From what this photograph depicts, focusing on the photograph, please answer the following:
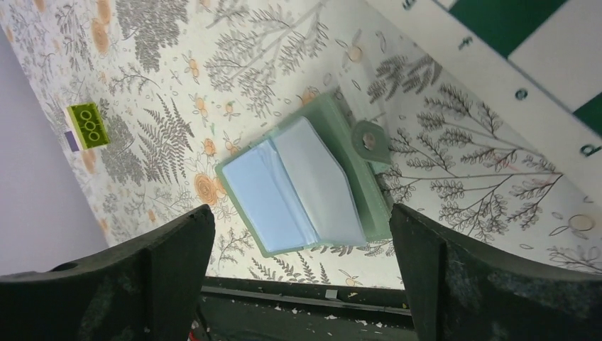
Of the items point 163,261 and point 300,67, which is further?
point 300,67

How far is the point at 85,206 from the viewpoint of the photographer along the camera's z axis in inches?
28.20

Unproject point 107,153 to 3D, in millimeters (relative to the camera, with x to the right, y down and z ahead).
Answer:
(-314, -33, 487)

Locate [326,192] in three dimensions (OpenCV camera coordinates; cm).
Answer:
(1.6, 1.3, 22.0)

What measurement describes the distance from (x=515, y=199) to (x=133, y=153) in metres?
0.443

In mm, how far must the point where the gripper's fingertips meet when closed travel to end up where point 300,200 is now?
102

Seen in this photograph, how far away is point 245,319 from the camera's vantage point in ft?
1.281

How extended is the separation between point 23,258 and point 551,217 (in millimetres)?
865

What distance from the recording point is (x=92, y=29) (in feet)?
1.254

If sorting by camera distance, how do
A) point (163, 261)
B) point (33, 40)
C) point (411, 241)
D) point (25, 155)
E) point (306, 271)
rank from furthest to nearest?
point (25, 155) → point (33, 40) → point (306, 271) → point (411, 241) → point (163, 261)

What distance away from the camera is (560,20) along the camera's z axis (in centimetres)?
12.9

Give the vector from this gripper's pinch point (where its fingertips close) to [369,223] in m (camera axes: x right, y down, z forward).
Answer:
(0.045, 0.015, 0.059)

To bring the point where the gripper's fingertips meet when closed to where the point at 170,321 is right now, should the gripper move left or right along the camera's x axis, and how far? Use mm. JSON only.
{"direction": "left", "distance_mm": 44}

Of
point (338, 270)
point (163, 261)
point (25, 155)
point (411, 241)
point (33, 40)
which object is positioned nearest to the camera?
point (163, 261)

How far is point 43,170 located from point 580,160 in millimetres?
883

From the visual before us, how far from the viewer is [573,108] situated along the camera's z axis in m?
0.135

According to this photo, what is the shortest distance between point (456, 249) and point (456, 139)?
0.098 meters

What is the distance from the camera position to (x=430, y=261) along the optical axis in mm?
103

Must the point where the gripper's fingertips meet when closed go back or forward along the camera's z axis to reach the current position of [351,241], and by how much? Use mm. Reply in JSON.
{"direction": "forward", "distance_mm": 64}

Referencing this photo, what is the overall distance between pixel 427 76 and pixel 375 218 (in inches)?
3.64

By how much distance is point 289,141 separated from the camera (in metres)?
0.223

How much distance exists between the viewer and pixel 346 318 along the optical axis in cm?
27.5

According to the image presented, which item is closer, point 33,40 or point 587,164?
point 587,164

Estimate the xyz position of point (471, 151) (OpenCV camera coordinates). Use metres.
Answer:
(0.092, -0.012, 0.168)

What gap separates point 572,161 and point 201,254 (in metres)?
0.174

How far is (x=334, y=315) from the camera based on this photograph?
0.285m
